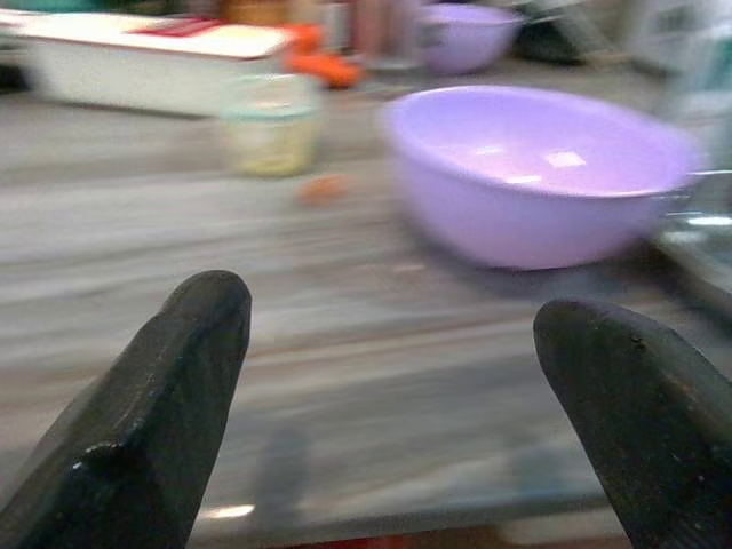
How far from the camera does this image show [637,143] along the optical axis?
0.843 feet

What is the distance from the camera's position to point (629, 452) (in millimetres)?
74

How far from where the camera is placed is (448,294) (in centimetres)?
22.5

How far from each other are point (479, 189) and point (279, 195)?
0.147 meters

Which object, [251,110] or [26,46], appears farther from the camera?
[26,46]

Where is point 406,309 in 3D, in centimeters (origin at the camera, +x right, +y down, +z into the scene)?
(1.7, 1.5, 21.5)

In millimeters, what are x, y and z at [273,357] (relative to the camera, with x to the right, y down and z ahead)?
(-38, 32, 188)

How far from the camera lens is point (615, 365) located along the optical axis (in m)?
0.077

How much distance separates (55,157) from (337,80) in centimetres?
27.3

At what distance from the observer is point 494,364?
191 millimetres

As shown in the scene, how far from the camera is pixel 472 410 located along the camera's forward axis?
173mm

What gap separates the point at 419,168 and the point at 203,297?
148 mm

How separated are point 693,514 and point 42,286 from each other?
0.246 m

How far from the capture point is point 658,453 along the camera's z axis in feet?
0.221

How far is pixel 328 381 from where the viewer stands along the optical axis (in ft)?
0.590

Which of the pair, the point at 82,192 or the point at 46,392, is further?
the point at 82,192

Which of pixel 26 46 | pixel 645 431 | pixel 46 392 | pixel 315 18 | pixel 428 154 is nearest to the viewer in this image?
pixel 645 431

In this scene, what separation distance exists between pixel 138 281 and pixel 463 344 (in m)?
0.151

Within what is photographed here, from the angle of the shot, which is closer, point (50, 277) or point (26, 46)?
point (50, 277)

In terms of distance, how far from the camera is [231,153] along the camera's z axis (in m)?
0.321

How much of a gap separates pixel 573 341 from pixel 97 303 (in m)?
0.196

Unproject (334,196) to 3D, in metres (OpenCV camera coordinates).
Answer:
(-0.022, -0.050, 0.299)

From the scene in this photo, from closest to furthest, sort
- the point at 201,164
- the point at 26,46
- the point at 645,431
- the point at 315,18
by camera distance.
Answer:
the point at 645,431 → the point at 201,164 → the point at 26,46 → the point at 315,18
